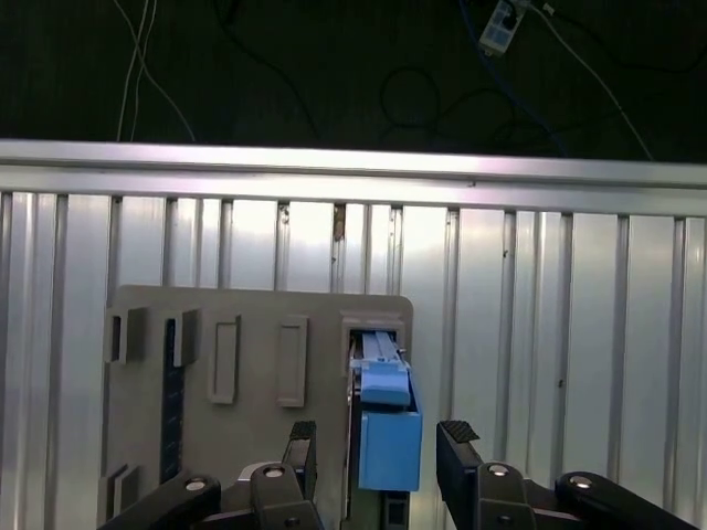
pixel (90, 504) range from camera (cm)	31
farther of pixel (354, 84) and pixel (159, 171)	pixel (354, 84)
line length pixel (90, 504) to pixel (286, 395) (cm)	17
depth reading for pixel (351, 201) (cm)	31
